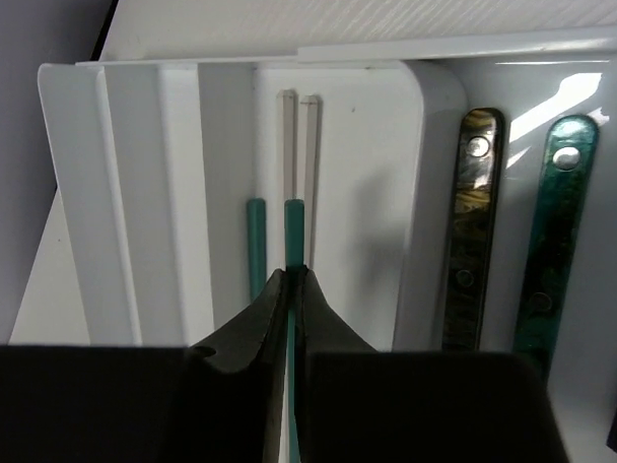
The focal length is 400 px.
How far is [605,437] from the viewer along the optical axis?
0.13m

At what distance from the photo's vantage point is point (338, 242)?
17.9 cm

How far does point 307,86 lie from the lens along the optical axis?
6.58 inches

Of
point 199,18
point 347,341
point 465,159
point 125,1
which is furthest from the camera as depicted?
point 125,1

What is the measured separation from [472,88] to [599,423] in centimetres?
11.8

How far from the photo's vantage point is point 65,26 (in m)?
0.26

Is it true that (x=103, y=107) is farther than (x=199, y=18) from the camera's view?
Yes

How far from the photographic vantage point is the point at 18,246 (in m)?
0.46

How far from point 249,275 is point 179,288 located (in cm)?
8.3

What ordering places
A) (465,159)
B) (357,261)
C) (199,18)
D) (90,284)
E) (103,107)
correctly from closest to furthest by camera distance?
(465,159)
(357,261)
(199,18)
(103,107)
(90,284)

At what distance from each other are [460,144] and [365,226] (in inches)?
2.05

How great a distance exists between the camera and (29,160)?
0.35m

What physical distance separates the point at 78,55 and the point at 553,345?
1.104ft

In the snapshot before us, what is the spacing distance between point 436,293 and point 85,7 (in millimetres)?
276

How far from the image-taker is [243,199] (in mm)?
203

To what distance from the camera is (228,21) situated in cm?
18.9

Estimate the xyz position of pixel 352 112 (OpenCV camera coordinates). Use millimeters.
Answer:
(18, -47, 157)

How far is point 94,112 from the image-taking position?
281 mm

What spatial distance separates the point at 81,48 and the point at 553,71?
11.81 inches

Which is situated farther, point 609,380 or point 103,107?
point 103,107

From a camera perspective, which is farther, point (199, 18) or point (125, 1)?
point (125, 1)

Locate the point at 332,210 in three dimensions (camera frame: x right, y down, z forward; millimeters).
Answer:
(11, -9, 176)

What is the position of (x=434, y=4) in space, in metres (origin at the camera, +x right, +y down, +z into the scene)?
(0.042, -0.075, 0.131)
